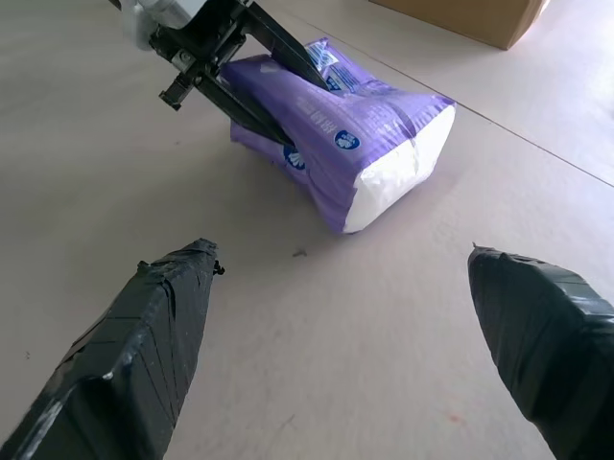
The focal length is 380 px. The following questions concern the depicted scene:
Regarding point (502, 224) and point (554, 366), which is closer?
point (554, 366)

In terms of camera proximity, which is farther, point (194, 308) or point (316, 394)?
point (316, 394)

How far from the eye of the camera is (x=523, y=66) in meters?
0.337

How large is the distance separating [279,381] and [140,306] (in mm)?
124

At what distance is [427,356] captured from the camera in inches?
7.17

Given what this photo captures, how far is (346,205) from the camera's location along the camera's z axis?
0.193 meters

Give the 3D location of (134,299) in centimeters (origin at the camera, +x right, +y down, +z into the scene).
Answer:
(-2.9, 1.2, 6.7)

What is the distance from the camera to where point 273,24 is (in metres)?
0.218

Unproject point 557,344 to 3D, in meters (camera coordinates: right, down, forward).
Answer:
(0.045, 0.020, 0.066)

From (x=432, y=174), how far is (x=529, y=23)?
20.9 cm

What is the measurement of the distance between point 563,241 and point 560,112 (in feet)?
0.443

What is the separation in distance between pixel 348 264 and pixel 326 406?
0.251 feet

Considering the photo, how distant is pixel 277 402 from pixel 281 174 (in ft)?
0.462

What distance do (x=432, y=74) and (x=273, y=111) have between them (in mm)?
192

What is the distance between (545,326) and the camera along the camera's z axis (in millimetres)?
69

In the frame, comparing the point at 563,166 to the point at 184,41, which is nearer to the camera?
the point at 184,41

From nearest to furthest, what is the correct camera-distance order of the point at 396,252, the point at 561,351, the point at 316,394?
the point at 561,351
the point at 316,394
the point at 396,252

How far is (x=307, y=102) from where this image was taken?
0.665 feet

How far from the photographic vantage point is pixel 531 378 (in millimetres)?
73

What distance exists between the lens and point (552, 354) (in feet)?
0.222

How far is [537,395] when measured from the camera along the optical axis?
7.1 centimetres

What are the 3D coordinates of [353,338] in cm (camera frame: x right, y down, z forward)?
(2.6, 5.3, 18.8)

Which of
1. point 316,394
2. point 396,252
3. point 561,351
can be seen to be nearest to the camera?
point 561,351
